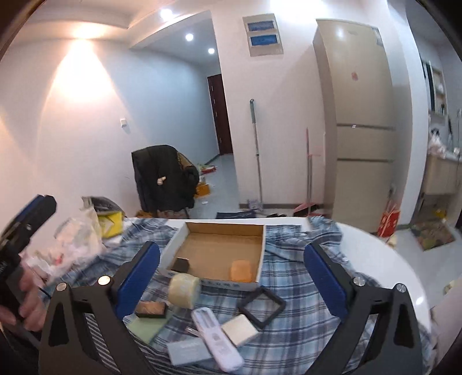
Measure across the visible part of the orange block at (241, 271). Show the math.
Actual size ≈ 4.6 cm
Edges: (229, 271), (251, 271)
Size in the image = 251 - 229 = 22 px
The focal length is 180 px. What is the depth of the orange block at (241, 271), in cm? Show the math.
Distance from the camera = focal length · actual size / size in the image = 180 · 4.6 / 22 = 37.6 cm
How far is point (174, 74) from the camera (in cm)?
266.4
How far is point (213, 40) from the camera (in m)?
2.17
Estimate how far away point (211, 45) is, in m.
2.39
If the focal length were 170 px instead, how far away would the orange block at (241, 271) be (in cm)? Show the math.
Distance from the camera = focal length · actual size / size in the image = 170 · 4.6 / 22 = 35.5 cm
